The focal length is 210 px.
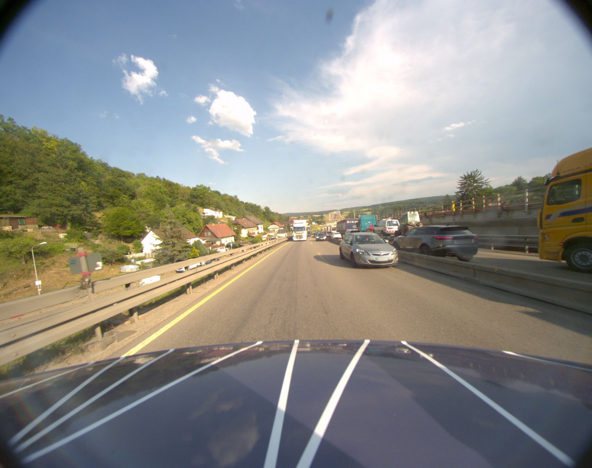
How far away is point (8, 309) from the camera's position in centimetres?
2077

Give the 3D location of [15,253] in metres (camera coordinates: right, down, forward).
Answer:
(-44.93, 2.65, 33.15)

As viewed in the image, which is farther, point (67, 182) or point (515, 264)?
point (67, 182)

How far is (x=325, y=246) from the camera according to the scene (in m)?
23.5

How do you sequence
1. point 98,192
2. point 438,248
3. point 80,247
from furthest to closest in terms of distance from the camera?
point 98,192
point 80,247
point 438,248

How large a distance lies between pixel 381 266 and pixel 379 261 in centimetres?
45

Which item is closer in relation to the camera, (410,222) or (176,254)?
(410,222)

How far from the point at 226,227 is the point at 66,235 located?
39851mm

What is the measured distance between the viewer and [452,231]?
8.38 metres

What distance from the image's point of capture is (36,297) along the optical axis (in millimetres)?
22626

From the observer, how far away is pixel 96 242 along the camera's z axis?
43.6 metres

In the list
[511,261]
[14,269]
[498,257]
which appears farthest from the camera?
[14,269]

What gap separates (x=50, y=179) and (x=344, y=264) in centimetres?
6180

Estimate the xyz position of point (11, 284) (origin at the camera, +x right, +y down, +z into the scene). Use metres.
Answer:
(-38.14, 6.47, 27.76)

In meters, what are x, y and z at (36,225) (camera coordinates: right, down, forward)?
(-52.96, -2.22, 42.27)

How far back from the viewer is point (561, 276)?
6545 millimetres

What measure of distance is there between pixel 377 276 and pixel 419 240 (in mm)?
3897

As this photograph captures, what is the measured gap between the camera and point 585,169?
619cm

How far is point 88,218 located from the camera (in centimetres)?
4670

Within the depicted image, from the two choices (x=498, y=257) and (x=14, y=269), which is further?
(x=14, y=269)

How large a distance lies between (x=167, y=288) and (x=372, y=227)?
26.7 meters

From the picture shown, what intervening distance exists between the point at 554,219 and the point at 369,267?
6.16 metres

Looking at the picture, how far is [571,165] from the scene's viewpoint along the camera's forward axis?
654 cm
